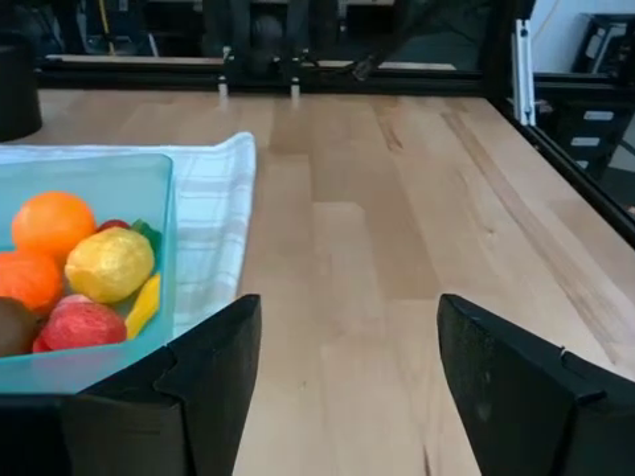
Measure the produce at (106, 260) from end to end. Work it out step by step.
Physical size ~ 4.6 cm
Edges: (94, 234), (125, 297)
Size in pixels = sqrt((125 - 94)**2 + (297 - 234)**2) = 70 px
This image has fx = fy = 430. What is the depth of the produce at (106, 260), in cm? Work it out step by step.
Depth = focal length * physical size / size in pixels = 430 * 4.6 / 70 = 28.3 cm
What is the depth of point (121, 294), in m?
0.280
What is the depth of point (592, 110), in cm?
67.1
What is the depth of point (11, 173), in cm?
31.7
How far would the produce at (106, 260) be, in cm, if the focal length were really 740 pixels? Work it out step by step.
Depth = focal length * physical size / size in pixels = 740 * 4.6 / 70 = 48.6 cm
